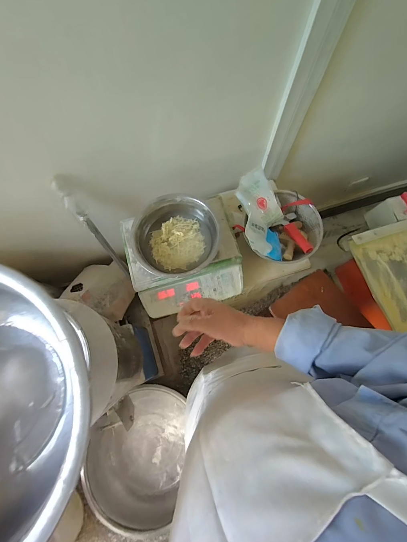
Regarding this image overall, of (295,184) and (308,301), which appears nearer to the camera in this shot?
(308,301)

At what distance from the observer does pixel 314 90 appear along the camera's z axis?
58.0 cm

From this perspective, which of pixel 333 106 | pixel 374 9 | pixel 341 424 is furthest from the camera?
pixel 333 106

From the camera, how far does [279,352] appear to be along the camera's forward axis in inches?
13.80

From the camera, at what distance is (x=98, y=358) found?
0.606 m

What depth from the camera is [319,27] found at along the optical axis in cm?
45.2

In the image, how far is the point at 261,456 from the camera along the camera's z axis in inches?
8.83

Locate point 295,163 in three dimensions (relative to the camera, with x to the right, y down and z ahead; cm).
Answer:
(60.7, -70.5, 156.9)

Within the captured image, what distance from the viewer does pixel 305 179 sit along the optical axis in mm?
1594

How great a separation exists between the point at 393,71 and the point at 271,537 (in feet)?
5.485

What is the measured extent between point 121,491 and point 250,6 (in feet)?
5.526

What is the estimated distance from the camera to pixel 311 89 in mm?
578

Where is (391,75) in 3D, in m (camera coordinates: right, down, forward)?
(0.875, -0.913, 1.112)

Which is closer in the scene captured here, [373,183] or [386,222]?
[386,222]

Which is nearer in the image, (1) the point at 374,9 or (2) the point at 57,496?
(2) the point at 57,496

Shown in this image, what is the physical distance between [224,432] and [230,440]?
16 millimetres

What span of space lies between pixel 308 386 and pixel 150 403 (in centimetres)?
117.2

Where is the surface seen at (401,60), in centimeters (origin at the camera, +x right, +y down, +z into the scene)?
(88.5, -94.5, 106.8)

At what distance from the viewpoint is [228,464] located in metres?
0.245

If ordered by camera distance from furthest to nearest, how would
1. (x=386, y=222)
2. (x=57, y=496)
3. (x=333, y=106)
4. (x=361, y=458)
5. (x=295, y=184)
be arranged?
(x=295, y=184) > (x=333, y=106) > (x=386, y=222) > (x=57, y=496) > (x=361, y=458)

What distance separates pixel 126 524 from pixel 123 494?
0.095 m

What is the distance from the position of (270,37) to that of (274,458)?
2.388 feet

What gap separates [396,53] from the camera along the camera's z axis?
3.471ft
